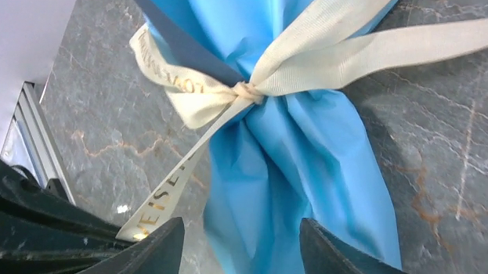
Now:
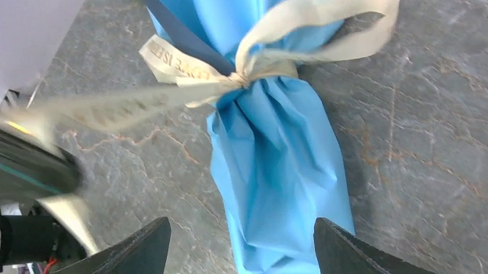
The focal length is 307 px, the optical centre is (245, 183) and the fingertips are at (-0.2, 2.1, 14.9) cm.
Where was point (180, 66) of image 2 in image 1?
[169, 78]
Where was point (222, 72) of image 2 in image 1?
[223, 81]
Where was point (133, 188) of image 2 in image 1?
[138, 204]
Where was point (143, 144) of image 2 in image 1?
[146, 155]
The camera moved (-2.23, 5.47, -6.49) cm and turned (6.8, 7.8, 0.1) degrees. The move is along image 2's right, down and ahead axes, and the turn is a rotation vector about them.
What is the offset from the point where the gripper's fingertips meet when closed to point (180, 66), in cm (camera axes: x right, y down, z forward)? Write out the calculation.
Same point in image 1: (169, 78)
Lens distortion: small
Without the rotation = (169, 78) rotated by (-6.8, -7.8, -0.1) degrees = (126, 114)
Disparity in x = 126 − 180 = -54 px
Pixels from centre = 126 − 245 = -119 px
Depth = (focal length × move right − pixels from centre × move ahead) / disparity = (307 × (-2.23) − (-119) × (-6.49)) / (-54) = (-684.61 − 772.31) / (-54) = -1456.92 / (-54) = 27.0 cm
Right of the camera = (x − centre x) × depth / focal length = (180 − 245) × 27.0 / 307 = -5.7 cm
Down from the camera = (y − centre y) × depth / focal length = (66 − 183) × 27.0 / 307 = -10.3 cm
From the fingertips = (right, down, depth) − fingertips = (-5.7, -10.3, 27.0) − (-0.2, 2.1, 14.9) = (-5.5, -12.4, 12.1) cm
Between the fingers? no
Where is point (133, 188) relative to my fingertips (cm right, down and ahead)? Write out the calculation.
Same point in image 1: (138, 204)
Lens distortion: small
Without the rotation = (138, 204) rotated by (-6.8, -7.8, -0.1) degrees = (86, 244)
Disparity in y = 244 − 188 = 56 px
Pixels from centre = 244 − 183 = 61 px
Depth = (focal length × move down − pixels from centre × move ahead) / disparity = (307 × 5.47 − 61 × (-6.49)) / 56 = (1679.29 − (-395.89)) / 56 = 2075.18 / 56 = 37.1 cm
Right of the camera = (x − centre x) × depth / focal length = (133 − 245) × 37.1 / 307 = -13.5 cm
Down from the camera = (y − centre y) × depth / focal length = (188 − 183) × 37.1 / 307 = 0.6 cm
From the fingertips = (right, down, depth) − fingertips = (-13.5, 0.6, 37.1) − (-0.2, 2.1, 14.9) = (-13.3, -1.5, 22.2) cm
Between the fingers? no
